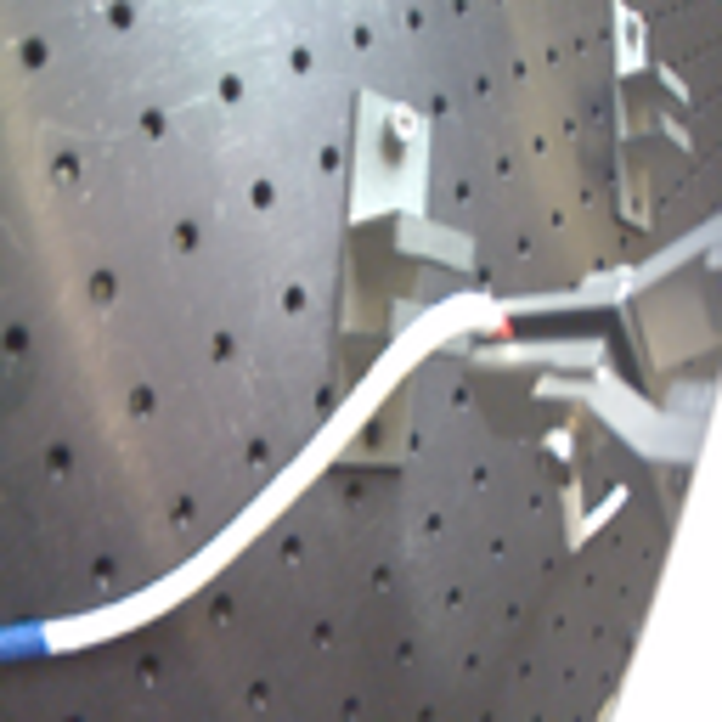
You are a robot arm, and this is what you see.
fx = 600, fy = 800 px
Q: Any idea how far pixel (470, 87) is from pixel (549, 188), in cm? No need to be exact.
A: roughly 5 centimeters
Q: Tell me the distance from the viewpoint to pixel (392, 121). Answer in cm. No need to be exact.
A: 18 centimeters from the camera.
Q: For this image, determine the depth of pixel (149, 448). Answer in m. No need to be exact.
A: The depth is 0.15 meters.
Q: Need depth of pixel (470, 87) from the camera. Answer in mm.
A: I'd say 208 millimeters.
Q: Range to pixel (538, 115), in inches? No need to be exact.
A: Close to 9 inches.
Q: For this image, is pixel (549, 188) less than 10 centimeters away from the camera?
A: No.
